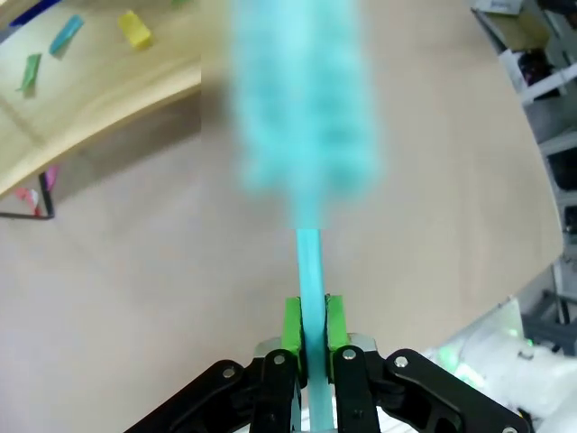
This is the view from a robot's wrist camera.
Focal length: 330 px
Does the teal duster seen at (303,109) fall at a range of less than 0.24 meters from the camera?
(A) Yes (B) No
(A)
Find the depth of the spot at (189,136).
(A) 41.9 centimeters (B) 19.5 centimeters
(A)
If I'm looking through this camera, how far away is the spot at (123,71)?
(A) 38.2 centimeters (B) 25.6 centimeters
(B)
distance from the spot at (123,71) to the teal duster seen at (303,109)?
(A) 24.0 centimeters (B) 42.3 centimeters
(A)
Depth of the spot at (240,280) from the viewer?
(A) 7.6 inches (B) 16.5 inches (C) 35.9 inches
(B)
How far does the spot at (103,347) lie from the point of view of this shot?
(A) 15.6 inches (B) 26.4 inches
(A)
